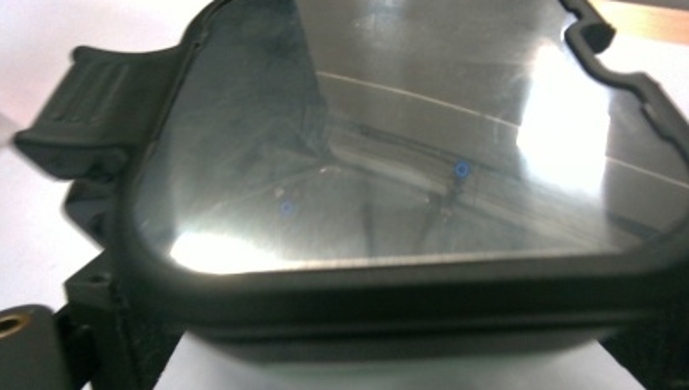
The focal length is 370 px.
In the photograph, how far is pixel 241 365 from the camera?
11.6cm

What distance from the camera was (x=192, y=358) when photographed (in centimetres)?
11.9

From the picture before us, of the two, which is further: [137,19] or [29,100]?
[137,19]

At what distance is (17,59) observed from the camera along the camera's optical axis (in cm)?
23.4

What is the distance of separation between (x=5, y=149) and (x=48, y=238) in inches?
2.82

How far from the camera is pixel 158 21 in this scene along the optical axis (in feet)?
0.81

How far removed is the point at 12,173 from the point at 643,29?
328 mm

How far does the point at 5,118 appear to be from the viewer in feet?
0.65

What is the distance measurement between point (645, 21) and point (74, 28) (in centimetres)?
35.4

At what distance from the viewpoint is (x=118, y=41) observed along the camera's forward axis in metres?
0.24

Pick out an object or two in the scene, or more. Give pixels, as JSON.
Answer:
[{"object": "black-framed glossy lid", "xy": [412, 146]}]

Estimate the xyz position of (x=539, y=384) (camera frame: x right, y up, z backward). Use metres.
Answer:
(0.055, -0.053, -0.103)

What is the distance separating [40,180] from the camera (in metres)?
0.17

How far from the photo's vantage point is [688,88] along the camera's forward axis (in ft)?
0.54

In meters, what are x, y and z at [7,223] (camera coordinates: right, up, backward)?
(-0.144, -0.012, -0.158)

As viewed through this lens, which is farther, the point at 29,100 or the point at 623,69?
the point at 29,100

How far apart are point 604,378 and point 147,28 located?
0.29 metres
